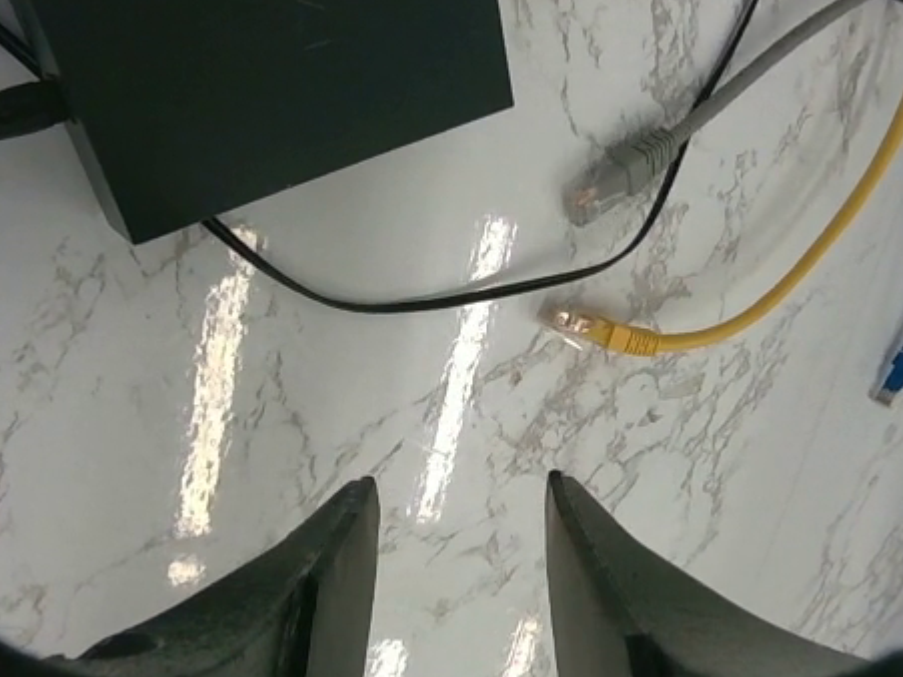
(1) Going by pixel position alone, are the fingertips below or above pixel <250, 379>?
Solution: below
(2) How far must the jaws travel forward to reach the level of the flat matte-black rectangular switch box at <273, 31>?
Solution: 0.078 m
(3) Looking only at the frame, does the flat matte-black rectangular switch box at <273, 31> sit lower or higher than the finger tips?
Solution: higher
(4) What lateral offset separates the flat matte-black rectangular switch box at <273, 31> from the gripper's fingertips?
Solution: left by 0.038 m
